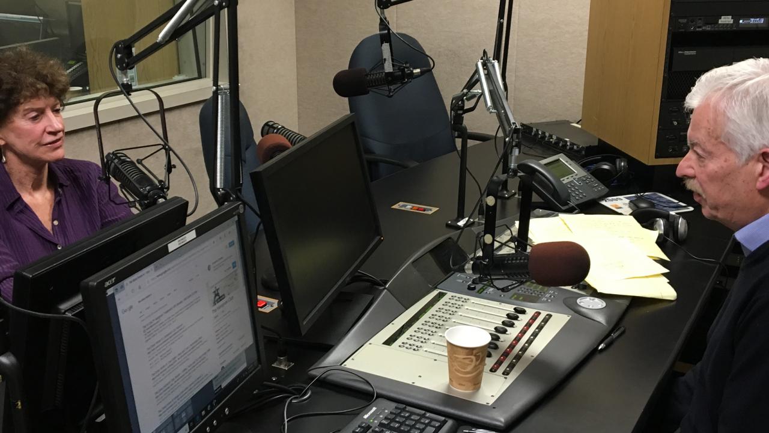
[request] What's the depth of the computer monitor seen at <317, 219> in this frame?
[reply] 204cm.
[request] In the actual world, the computer monitor seen at <317, 219> is how far from the microphone with black foam windscreen seen at <541, 264>?
[reply] 43cm.
[request] How far is the acer computer monitor seen at <63, 338> from me, looking through this camera?
[reply] 166cm.
[request] Could you estimate how far pixel <169, 350> is from the camera?
[reply] 164cm.
[request] Farther one, the black headphones seen at <662, 224> or the microphone with black foam windscreen seen at <541, 264>?
[reply] The black headphones.
[request] Distance, the black headphones seen at <662, 224> to the acer computer monitor seen at <63, 338>?
[reply] 145cm.
[request] Where along the depth axis is the desk telephone seen at <562, 181>, counting from the camera?
[reply] 277cm.
